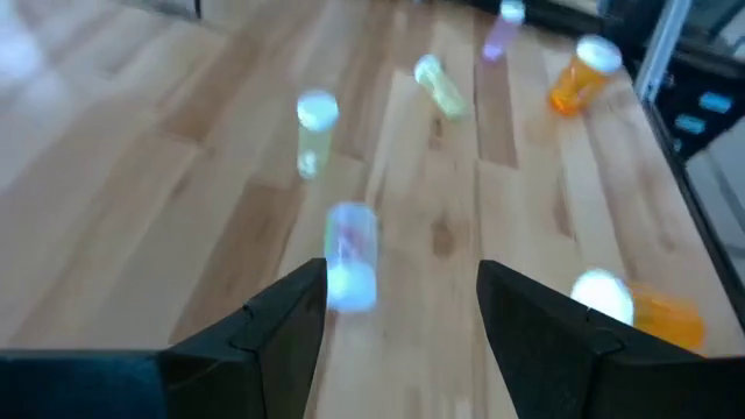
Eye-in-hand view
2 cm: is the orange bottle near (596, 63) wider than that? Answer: yes
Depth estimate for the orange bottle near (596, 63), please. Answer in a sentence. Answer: That's 38 cm.
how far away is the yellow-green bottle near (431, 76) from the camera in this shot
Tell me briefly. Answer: Approximately 38 cm.
